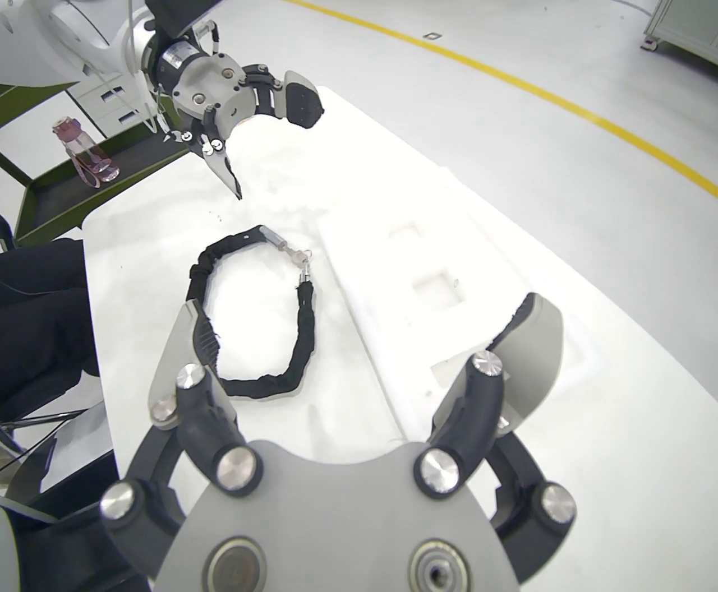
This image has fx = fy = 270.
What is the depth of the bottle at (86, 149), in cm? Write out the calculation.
Physical size: about 10.0 cm
Endpoints: (72, 162), (95, 142)
Size in pixels = sqrt((95 - 72)^2 + (162 - 142)^2) = 30 px
Distance from the camera = focal length * physical size / size in pixels = 270 * 10.0 / 30 = 90.0 cm
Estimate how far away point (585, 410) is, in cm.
25.4
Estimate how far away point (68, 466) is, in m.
0.524
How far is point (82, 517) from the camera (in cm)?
51.6
